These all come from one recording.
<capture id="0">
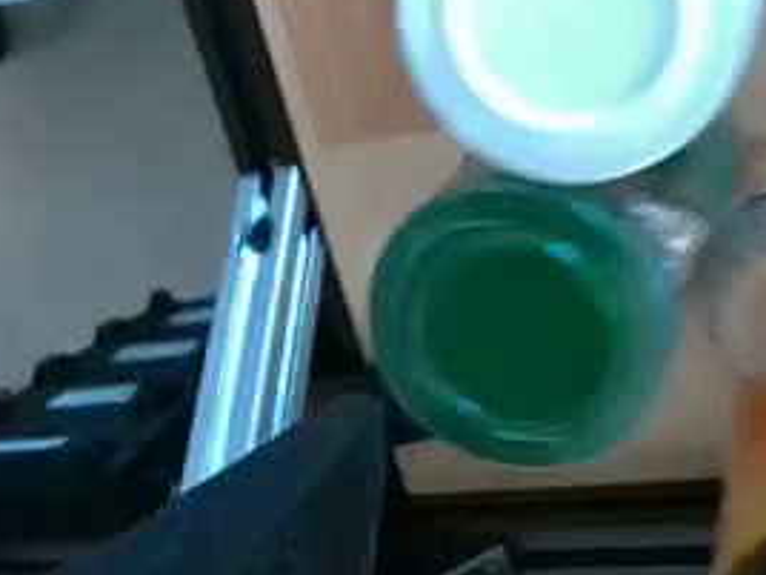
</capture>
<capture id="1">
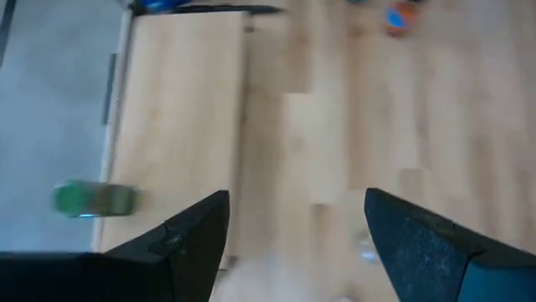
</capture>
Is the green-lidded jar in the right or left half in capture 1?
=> Left.
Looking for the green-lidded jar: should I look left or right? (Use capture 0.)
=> Right.
